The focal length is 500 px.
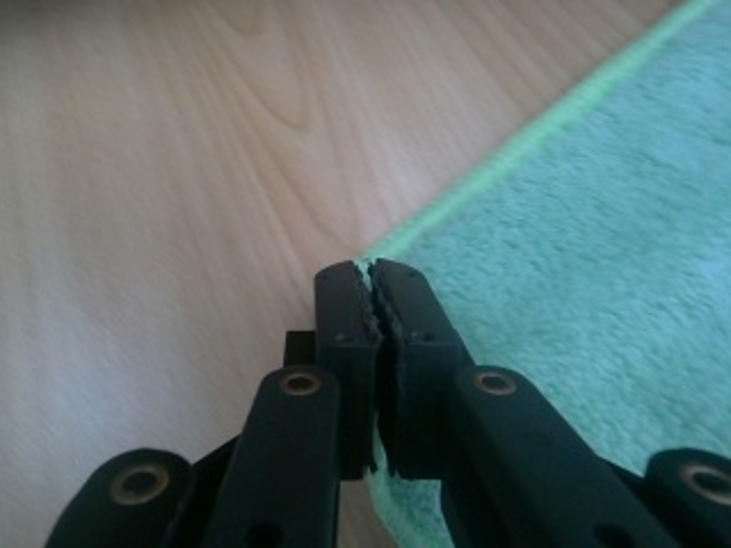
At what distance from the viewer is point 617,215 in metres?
0.106

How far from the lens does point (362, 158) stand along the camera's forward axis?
0.134 m

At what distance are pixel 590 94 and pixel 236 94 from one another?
0.313ft

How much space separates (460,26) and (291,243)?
86 mm

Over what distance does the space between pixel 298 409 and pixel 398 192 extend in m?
0.078

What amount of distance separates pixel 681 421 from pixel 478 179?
0.201 feet

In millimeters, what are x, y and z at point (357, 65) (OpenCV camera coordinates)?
(-3, -62, 147)

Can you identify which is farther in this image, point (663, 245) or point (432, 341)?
point (663, 245)

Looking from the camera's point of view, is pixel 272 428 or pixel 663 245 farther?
pixel 663 245

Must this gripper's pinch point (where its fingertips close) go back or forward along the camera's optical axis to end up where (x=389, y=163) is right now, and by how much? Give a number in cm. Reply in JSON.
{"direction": "forward", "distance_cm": 2.1}

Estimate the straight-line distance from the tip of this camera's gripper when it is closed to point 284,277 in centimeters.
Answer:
2.2

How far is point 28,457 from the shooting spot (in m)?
0.105

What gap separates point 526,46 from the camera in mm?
149

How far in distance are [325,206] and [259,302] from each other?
0.031 m

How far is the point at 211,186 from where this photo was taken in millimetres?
131

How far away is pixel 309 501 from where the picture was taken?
0.166 feet

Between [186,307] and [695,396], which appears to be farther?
[186,307]

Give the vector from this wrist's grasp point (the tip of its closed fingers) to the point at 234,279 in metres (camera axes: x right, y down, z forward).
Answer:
(-0.031, -0.005, 0.009)

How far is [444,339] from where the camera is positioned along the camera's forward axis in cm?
7.5

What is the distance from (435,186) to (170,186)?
2.80 inches

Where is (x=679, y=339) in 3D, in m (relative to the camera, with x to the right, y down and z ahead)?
(0.057, 0.012, 0.096)

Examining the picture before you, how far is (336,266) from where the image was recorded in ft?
0.368

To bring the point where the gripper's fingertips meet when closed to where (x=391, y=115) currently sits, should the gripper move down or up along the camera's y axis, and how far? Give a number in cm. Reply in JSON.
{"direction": "up", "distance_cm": 5.1}

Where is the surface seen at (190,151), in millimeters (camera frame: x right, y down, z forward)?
(-49, -34, 136)

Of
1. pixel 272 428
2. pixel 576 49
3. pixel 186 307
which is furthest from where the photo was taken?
pixel 576 49

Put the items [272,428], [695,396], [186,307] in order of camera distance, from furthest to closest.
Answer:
[186,307]
[695,396]
[272,428]

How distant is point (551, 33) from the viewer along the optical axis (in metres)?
0.151
